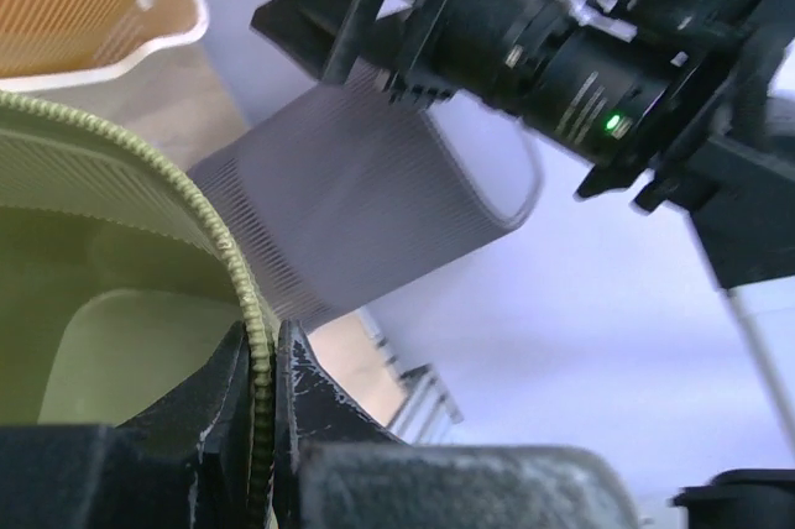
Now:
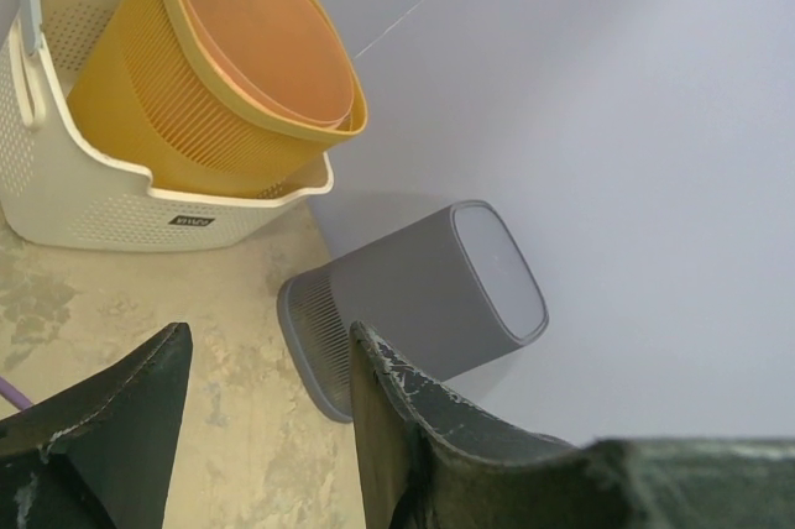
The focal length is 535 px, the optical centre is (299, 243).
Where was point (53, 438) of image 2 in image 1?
on the gripper
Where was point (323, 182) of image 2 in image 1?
[191, 21]
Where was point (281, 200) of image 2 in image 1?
[123, 66]
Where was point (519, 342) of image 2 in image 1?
[505, 227]
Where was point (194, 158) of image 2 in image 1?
out of view
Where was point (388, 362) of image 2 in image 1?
on the gripper
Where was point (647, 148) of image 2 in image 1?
out of view
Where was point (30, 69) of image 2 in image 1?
out of view
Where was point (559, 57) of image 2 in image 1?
out of view
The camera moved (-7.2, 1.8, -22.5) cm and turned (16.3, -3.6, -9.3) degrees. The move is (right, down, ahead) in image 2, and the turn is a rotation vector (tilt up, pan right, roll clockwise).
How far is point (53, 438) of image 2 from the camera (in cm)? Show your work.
In image 1: it moves with the camera, so can't triangulate
Depth: about 6.9 cm
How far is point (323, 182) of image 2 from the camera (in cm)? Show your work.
In image 1: (191, 21)
Lens distortion: small
Corrected for the turn = (191, 21) rotated by (-16.3, 3.6, 9.3) degrees = (255, 175)
Shift in x = 255 - 323 = -68 px
Pixels from centre = 255 - 299 = -44 px
Depth = (focal length * move right - pixels from centre * move ahead) / shift = (535 * (-7.2) - (-44) * (-22.5)) / (-68) = (-3852 - 990) / (-68) = -4842 / (-68) = 71.2 cm
